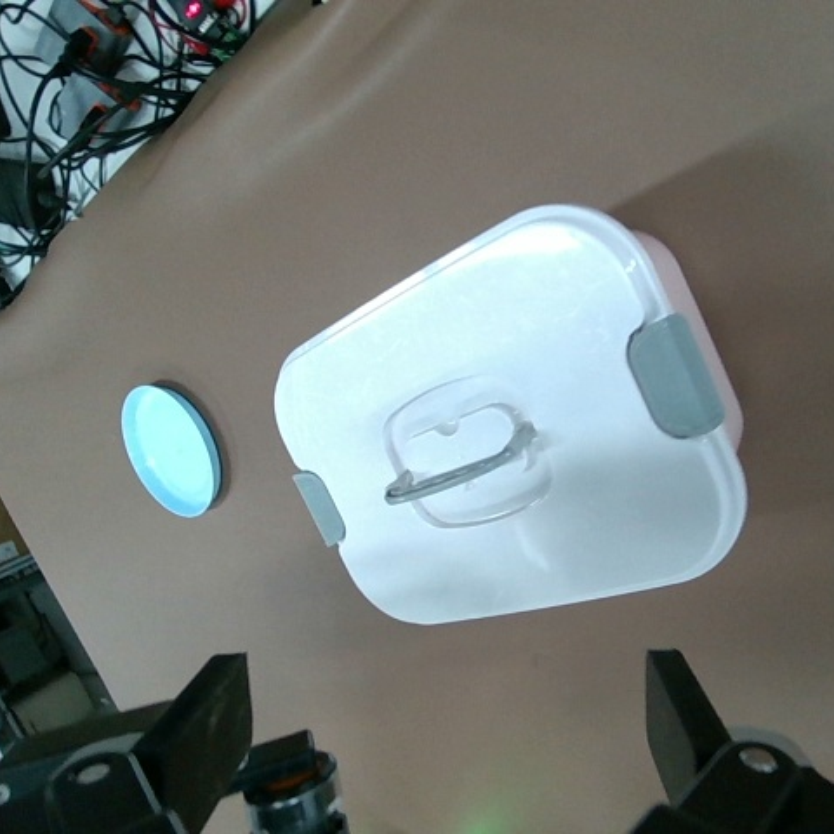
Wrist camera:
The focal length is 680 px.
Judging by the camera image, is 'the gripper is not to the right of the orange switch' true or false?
false
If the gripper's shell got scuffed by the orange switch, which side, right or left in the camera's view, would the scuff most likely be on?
left
